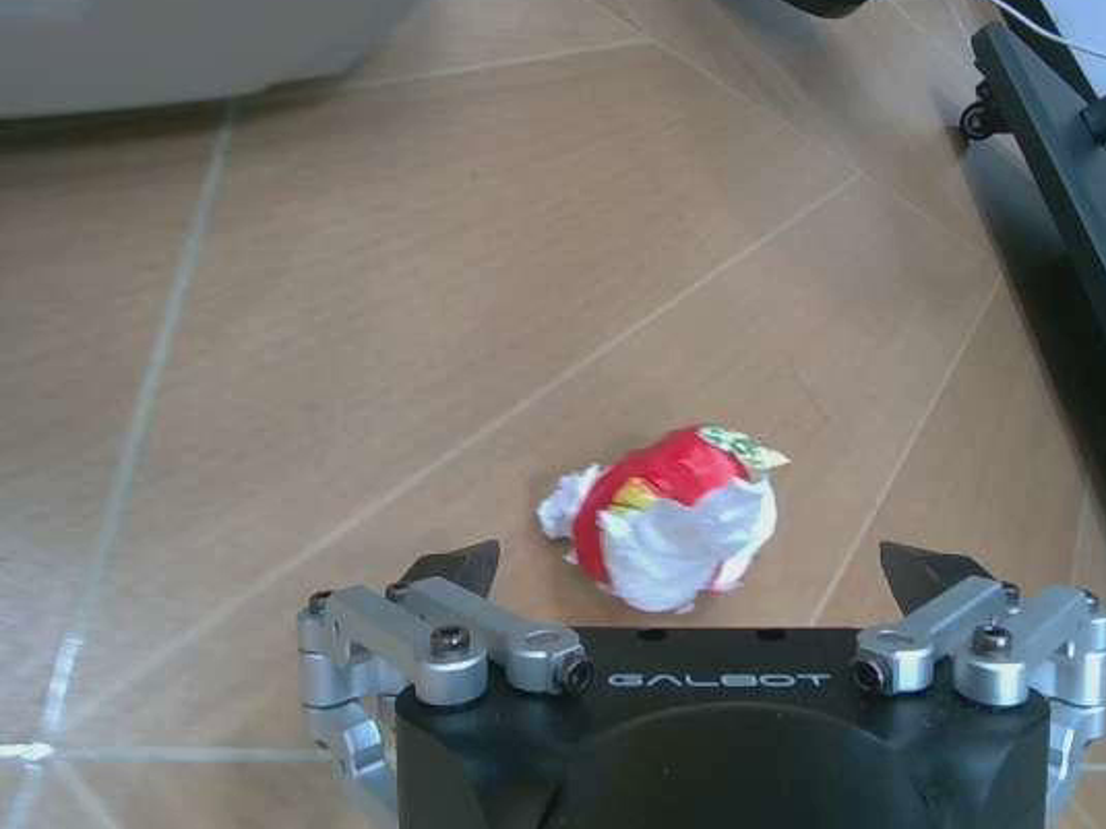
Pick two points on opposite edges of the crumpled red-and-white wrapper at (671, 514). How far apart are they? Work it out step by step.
Real size ≈ 5.2 cm
Edges: (644, 447), (703, 595)
Size in the image = √((703 - 644)² + (595 - 447)²) = 159 px
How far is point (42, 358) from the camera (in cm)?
20.6
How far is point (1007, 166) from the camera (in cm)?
89.9
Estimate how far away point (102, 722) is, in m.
0.18
